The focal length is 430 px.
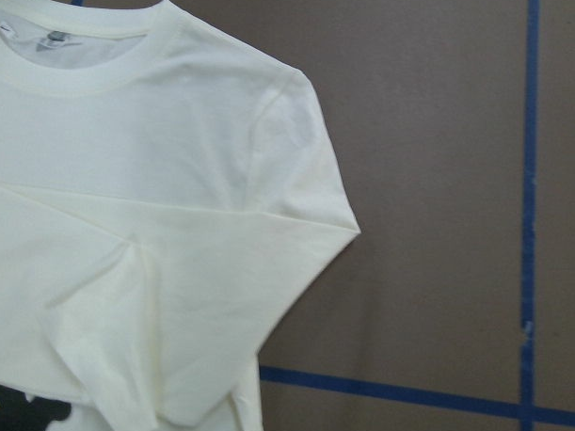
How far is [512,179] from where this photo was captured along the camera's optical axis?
0.345m

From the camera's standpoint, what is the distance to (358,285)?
329mm

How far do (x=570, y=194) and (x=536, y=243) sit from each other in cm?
5.0

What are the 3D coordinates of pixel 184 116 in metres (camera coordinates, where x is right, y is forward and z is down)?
(-0.085, 0.361, -0.083)

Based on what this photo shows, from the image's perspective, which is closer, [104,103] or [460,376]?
[460,376]

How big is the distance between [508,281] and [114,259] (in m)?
0.300

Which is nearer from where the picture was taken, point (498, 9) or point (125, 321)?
point (125, 321)

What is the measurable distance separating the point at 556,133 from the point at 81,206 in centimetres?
38.8

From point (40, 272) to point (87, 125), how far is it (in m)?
0.123

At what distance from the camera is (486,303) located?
0.325 metres

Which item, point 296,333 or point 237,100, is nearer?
point 296,333

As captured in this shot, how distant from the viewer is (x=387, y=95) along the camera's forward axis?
363 mm

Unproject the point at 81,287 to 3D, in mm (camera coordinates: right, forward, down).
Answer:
(-155, 330, 54)

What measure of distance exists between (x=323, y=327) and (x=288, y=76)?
0.207m

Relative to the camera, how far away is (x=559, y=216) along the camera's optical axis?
338 mm

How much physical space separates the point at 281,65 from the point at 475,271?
0.229 meters

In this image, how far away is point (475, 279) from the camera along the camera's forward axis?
0.329 meters

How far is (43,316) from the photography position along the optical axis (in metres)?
0.324

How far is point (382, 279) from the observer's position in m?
0.330

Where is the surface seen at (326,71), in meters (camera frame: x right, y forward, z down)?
(0.033, 0.368, -0.122)

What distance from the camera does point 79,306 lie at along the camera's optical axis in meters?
0.326
